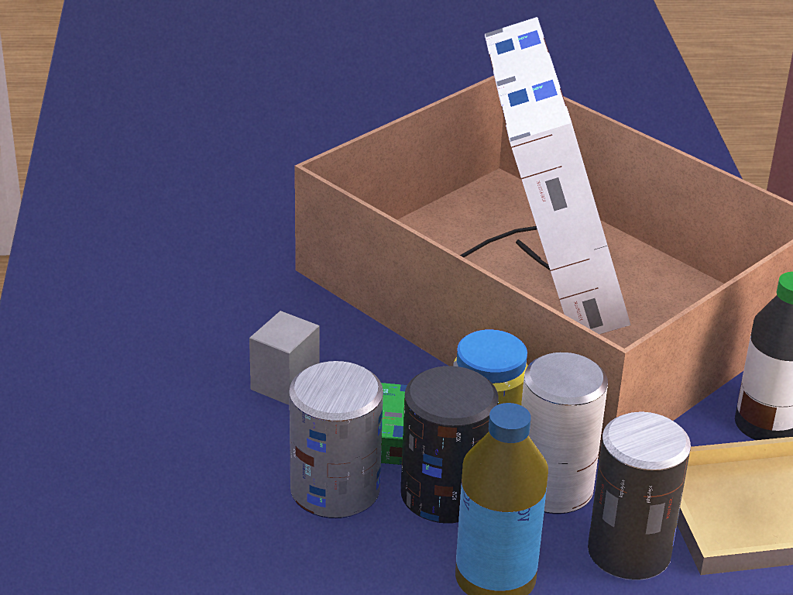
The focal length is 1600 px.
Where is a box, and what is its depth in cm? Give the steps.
Location: (555, 177)
Opposite edges: (525, 189), (585, 170)
Size in pixels = sqrt((585 - 525)**2 + (189 - 170)**2) = 63 px
Physical size ~ 5.2 cm
Distance = focal length * physical size / size in pixels = 1600 * 5.2 / 63 = 132.1 cm
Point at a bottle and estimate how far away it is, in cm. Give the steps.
Location: (502, 507)
Opposite edges: (461, 496), (544, 503)
Size in pixels = sqrt((544 - 461)**2 + (503 - 496)**2) = 83 px
Physical size ~ 6.2 cm
Distance = focal length * physical size / size in pixels = 1600 * 6.2 / 83 = 119.5 cm
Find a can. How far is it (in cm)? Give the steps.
Location: (566, 424)
Opposite edges: (549, 513), (569, 352)
Size in pixels = sqrt((569 - 549)**2 + (513 - 352)**2) = 162 px
Physical size ~ 13.4 cm
Distance = focal length * physical size / size in pixels = 1600 * 13.4 / 162 = 132.3 cm
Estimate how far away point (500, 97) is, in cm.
139.7
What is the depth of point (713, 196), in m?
1.548
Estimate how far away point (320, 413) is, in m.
1.232
